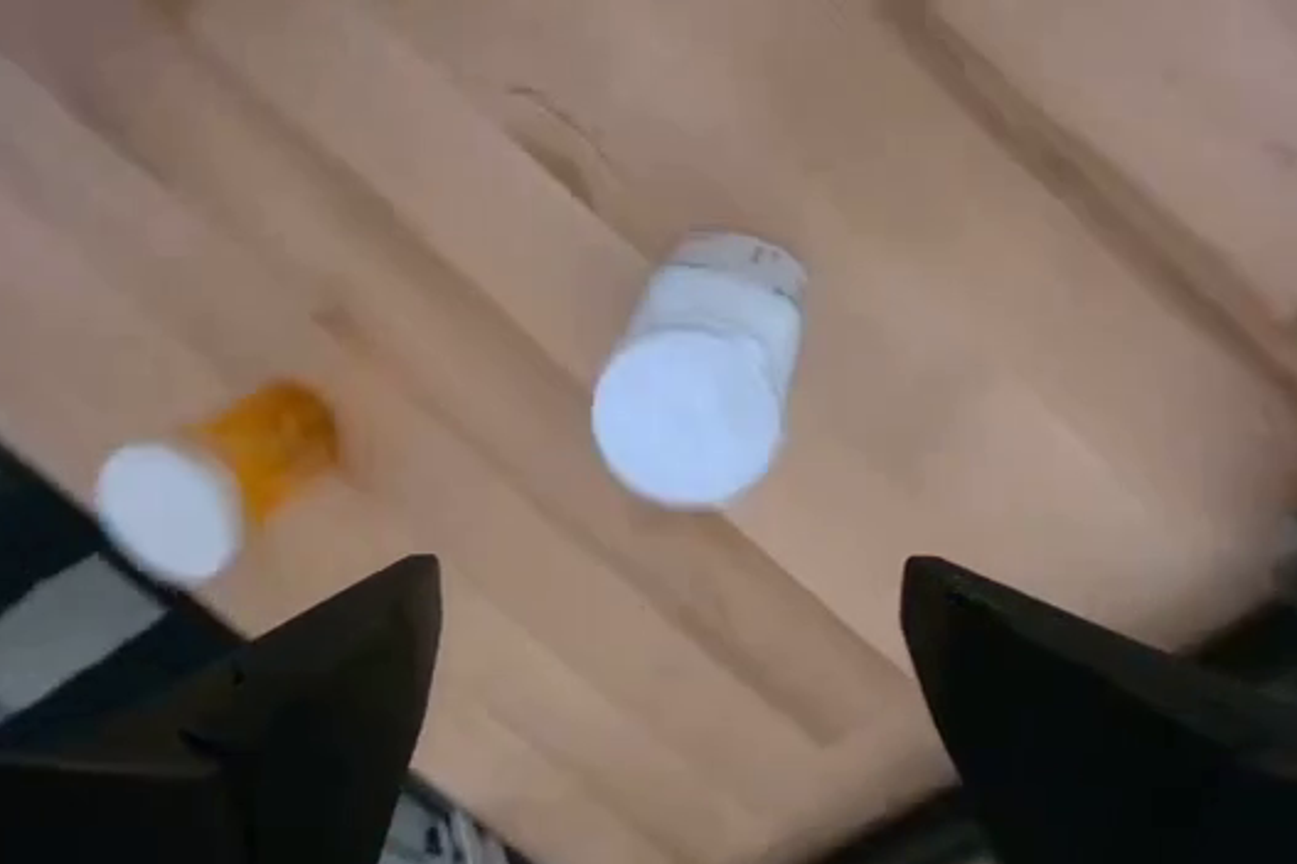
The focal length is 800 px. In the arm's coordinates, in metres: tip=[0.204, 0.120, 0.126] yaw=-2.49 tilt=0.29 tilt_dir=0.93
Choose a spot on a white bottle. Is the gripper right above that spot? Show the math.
White bottle: pixel (695, 380)
Going straight down, the gripper lands at: (733, 436)
Error right in the image ≈ -0.008 m
Error up in the image ≈ 0.011 m
Image right, in the arm's axes = (cos(yaw), sin(yaw)) = (cos(-2.49), sin(-2.49)) = (-0.795, -0.606)
Image up, in the arm's axes = (-sin(yaw), cos(yaw)) = (0.606, -0.795)
Move = error right × image right + error up × image up = -0.008 × (-0.795, -0.606) + 0.011 × (0.606, -0.795) = (0.013, -0.004) m
New position = tip + move = (0.204, 0.120) + (0.013, -0.004) = (0.217, 0.116) m
Distance to move = √(0.013² + (-0.004)²) = 0.014 m
Lined up (within 0.02 m)? 0.014 < 0.02, so yes
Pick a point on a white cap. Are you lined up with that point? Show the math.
White cap: pixel (171, 508)
Going straight down, the gripper lands at: (733, 436)
Error right in the image ≈ -0.159 m
Error up in the image ≈ -0.050 m
Image right, in the arm's axes = (cos(yaw), sin(yaw)) = (cos(-2.49), sin(-2.49)) = (-0.795, -0.606)
Image up, in the arm's axes = (-sin(yaw), cos(yaw)) = (0.606, -0.795)
Move = error right × image right + error up × image up = -0.159 × (-0.795, -0.606) + (-0.050) × (0.606, -0.795) = (0.096, 0.136) m
New position = tip + move = (0.204, 0.120) + (0.096, 0.136) = (0.300, 0.256) m
Distance to move = √(0.096² + 0.136²) = 0.166 m
Lined up (within 0.02 m)? 0.166 ≥ 0.02, so no
